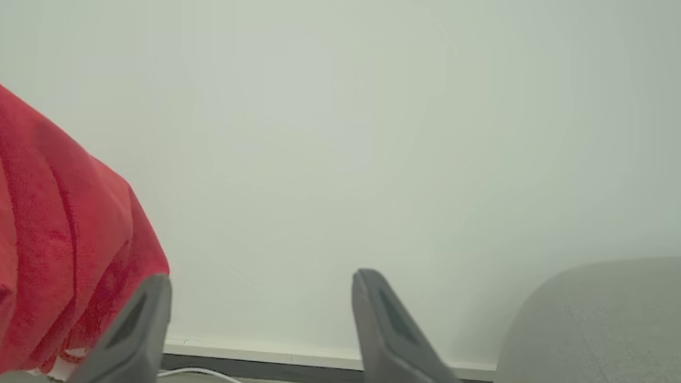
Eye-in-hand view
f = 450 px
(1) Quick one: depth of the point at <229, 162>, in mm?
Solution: 658 mm.
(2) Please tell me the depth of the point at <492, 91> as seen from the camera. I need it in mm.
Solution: 591 mm.
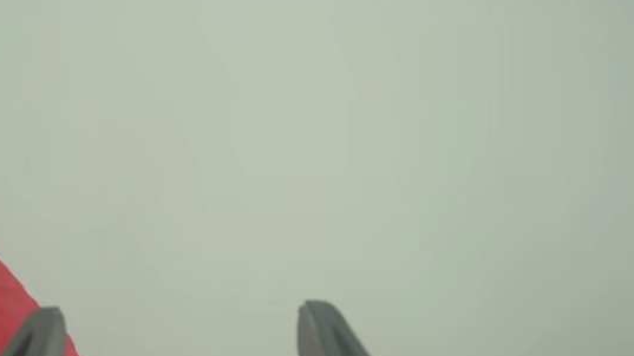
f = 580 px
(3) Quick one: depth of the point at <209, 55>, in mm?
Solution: 659 mm.
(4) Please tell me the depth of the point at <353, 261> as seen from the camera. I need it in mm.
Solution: 690 mm.
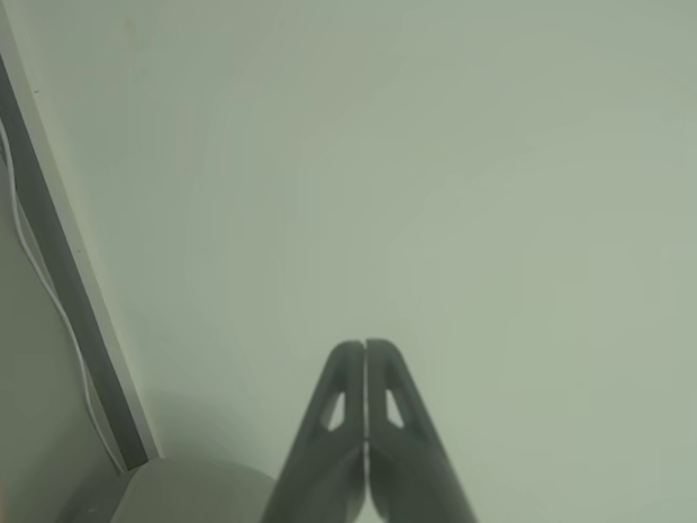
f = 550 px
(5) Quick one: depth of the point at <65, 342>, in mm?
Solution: 835 mm.
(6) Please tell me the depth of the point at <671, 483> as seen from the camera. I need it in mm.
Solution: 861 mm.
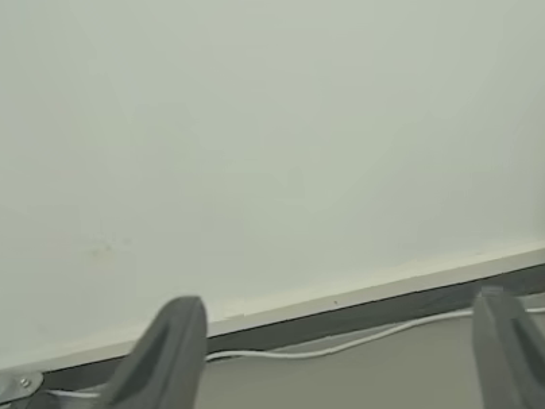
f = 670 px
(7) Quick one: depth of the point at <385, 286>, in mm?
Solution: 810 mm.
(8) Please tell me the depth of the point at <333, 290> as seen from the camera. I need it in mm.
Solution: 835 mm.
